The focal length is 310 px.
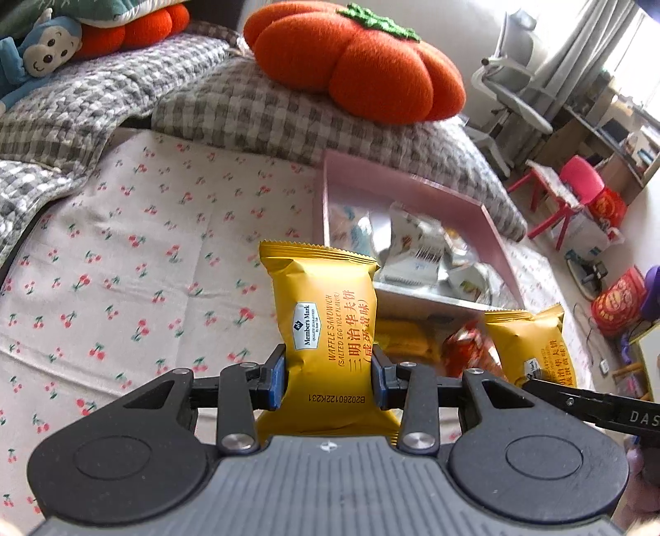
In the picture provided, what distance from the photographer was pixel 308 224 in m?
0.328

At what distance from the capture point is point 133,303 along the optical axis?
0.216m

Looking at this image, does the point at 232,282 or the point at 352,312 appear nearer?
the point at 352,312

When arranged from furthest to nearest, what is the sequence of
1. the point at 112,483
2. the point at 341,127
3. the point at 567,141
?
the point at 567,141
the point at 341,127
the point at 112,483

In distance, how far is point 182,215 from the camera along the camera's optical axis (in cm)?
28.4

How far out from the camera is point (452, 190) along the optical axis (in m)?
0.432

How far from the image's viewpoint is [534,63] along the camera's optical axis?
1384 mm

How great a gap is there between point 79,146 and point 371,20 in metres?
0.427

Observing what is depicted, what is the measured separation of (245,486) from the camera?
0.046 metres

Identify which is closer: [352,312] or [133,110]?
[352,312]

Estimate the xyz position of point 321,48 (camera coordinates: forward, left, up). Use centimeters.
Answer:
(29.9, 0.7, 28.5)

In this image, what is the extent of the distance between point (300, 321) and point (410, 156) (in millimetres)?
359

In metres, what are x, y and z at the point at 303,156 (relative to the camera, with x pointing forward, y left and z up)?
(0.384, 0.031, 0.165)

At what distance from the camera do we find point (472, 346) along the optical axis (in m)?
0.261

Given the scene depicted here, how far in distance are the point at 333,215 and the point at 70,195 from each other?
0.967ft

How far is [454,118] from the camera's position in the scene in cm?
59.9

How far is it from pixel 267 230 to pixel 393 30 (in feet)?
1.201

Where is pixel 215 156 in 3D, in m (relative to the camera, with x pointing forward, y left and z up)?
(0.347, 0.140, 0.156)

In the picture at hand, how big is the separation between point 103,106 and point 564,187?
1.909 metres

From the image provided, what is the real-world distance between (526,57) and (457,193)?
6.546ft

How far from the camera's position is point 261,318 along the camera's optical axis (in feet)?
0.822

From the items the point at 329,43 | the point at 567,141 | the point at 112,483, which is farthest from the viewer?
the point at 567,141
